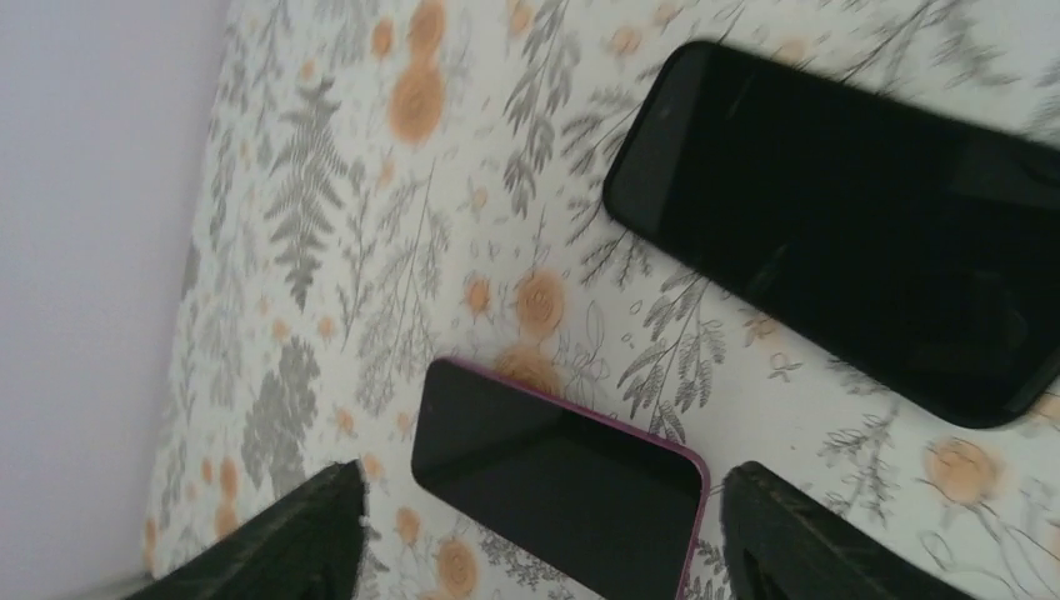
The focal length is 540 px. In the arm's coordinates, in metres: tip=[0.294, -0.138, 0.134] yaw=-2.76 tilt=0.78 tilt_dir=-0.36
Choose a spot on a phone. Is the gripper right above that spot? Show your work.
Phone: pixel (583, 488)
Where the gripper would land: (748, 407)
Error right in the picture ≈ -0.066 m
Error up in the picture ≈ -0.037 m
Picture right, in the arm's axes = (cos(yaw), sin(yaw)) = (cos(-2.76), sin(-2.76)) = (-0.928, -0.372)
Picture up, in the arm's axes = (-sin(yaw), cos(yaw)) = (0.372, -0.928)
Move = error right * picture right + error up * picture up = -0.066 * (-0.928, -0.372) + (-0.037) * (0.372, -0.928) = (0.047, 0.059) m
Target = tip + move = (0.294, -0.138) + (0.047, 0.059) = (0.341, -0.079) m
Length of the move = sqrt(0.047^2 + 0.059^2) = 0.075 m
Lined up (within 0.02 m)? 0.075 >= 0.02, so no
